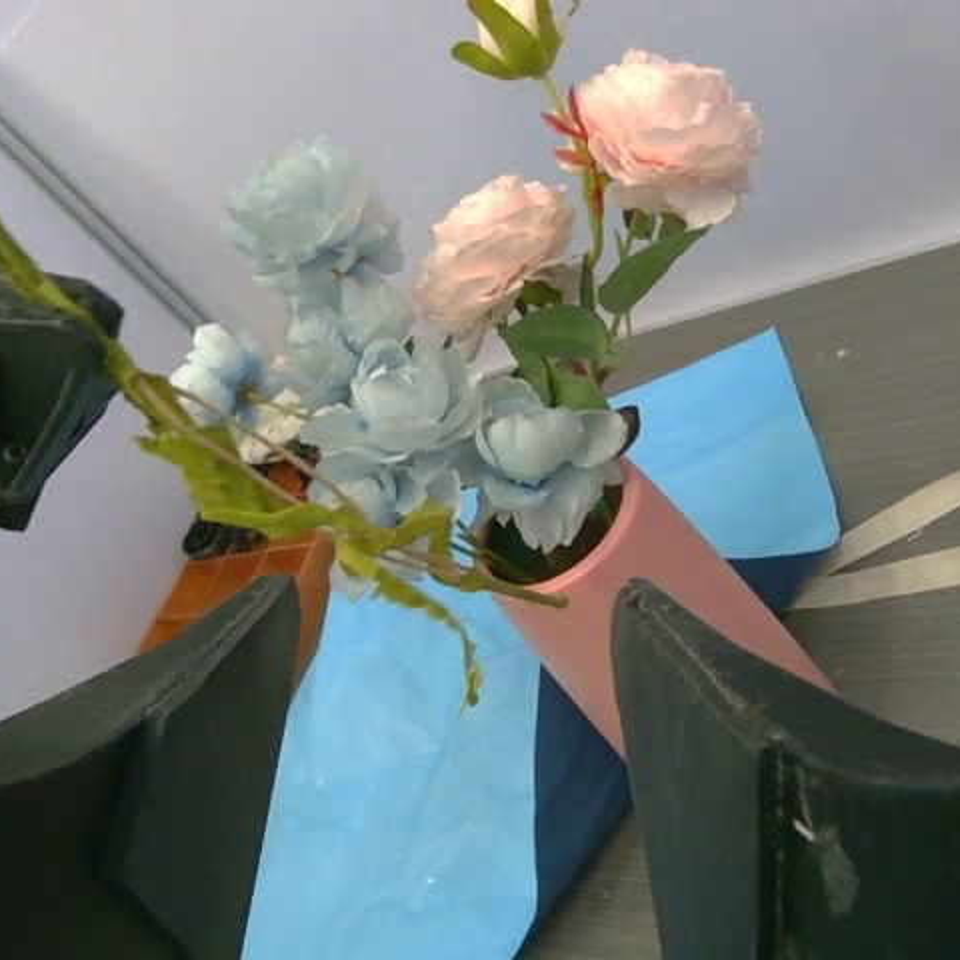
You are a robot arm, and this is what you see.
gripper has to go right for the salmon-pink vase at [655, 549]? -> yes
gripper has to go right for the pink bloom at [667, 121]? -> yes
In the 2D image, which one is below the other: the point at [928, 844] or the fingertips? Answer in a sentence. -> In the 2D image, the point at [928, 844] is below the fingertips.
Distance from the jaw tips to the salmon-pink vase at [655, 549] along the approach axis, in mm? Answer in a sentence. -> In the pointing direction, the distance still to close between the jaws and the salmon-pink vase at [655, 549] is 139 millimetres.
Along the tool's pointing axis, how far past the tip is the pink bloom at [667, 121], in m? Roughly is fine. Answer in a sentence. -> The along-axis distance from the fingertips to the pink bloom at [667, 121] works out to 0.20 metres.
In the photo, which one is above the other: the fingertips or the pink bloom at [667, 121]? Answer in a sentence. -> In the photo, the pink bloom at [667, 121] is above the fingertips.
